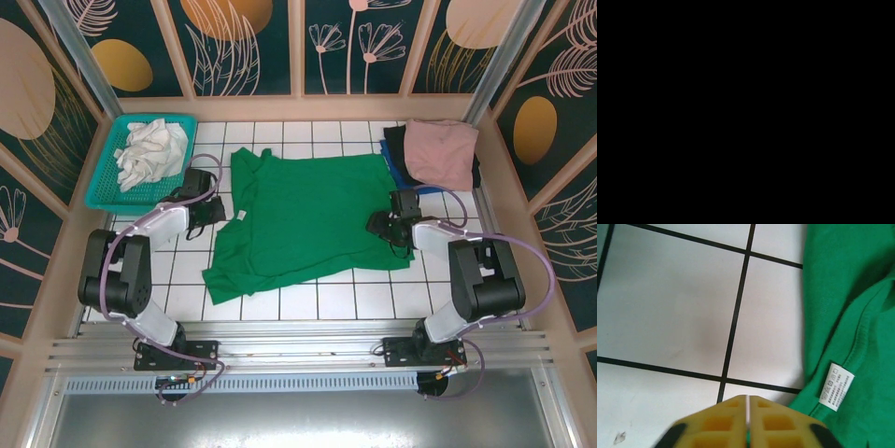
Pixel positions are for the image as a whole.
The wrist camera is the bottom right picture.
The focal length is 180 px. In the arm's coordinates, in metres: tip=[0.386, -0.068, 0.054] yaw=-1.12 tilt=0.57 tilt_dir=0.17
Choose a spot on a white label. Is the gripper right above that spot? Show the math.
White label: pixel (835, 385)
Where the gripper would land: (736, 387)
Gap right in the image ≈ 0.075 m
Gap up in the image ≈ 0.001 m
Image right, in the arm's axes = (cos(yaw), sin(yaw)) = (cos(-1.12), sin(-1.12)) = (0.436, -0.900)
Image up, in the arm's axes = (-sin(yaw), cos(yaw)) = (0.900, 0.436)
Move = gap right · image right + gap up · image up = 0.075 · (0.436, -0.900) + 0.001 · (0.900, 0.436) = (0.034, -0.067) m
Target = tip + move = (0.386, -0.068) + (0.034, -0.067) = (0.420, -0.135) m
Distance to move = √(0.034² + (-0.067)²) = 0.075 m
Lined up (within 0.02 m)? 0.075 ≥ 0.02, so no
